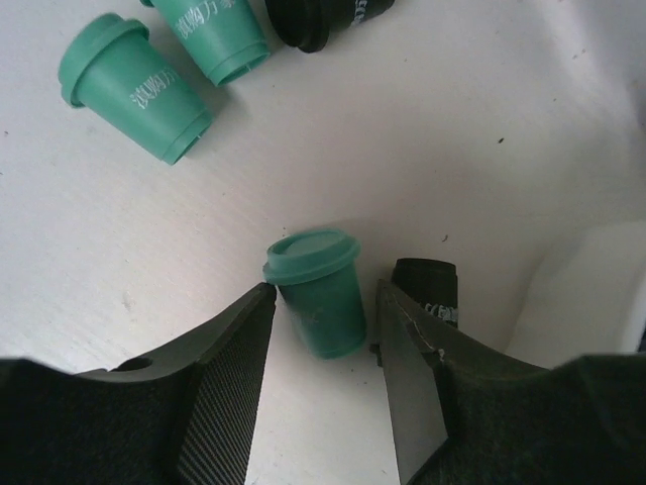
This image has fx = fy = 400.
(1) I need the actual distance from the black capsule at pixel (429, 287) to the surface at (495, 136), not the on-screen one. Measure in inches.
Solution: 3 in.
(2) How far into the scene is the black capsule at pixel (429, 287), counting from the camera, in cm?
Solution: 15 cm.
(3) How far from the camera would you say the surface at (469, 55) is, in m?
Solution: 0.17 m.
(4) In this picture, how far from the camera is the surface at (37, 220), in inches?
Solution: 6 in.
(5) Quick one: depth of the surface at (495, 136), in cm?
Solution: 17 cm.
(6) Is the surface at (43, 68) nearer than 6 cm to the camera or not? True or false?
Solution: False.
